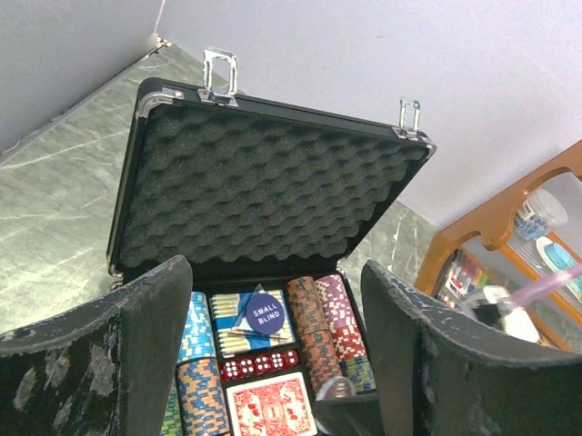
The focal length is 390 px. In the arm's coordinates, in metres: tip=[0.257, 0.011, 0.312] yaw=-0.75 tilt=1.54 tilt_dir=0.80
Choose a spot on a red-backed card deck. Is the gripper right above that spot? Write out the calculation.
Red-backed card deck: pixel (269, 408)
Where the gripper would land: (127, 410)
Offset right in the image ≈ 0.134 m
Offset up in the image ≈ 0.012 m
Image right, in the arm's axes = (cos(yaw), sin(yaw)) = (cos(-0.75), sin(-0.75)) = (0.732, -0.682)
Image up, in the arm's axes = (-sin(yaw), cos(yaw)) = (0.682, 0.732)
Move = offset right * image right + offset up * image up = 0.134 * (0.732, -0.682) + 0.012 * (0.682, 0.732) = (0.106, -0.083) m
Goal = tip + move = (0.257, 0.011) + (0.106, -0.083) = (0.363, -0.072) m
Length of the move = sqrt(0.106^2 + (-0.083)^2) = 0.135 m
Lined up (within 0.02 m)? 0.135 >= 0.02, so no
